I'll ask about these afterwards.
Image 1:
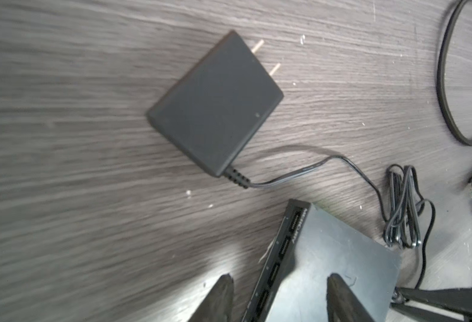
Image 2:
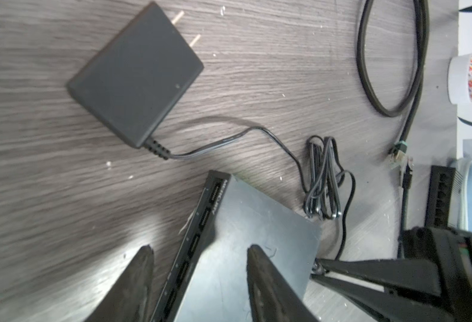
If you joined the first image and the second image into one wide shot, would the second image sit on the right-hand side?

yes

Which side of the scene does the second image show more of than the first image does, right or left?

right

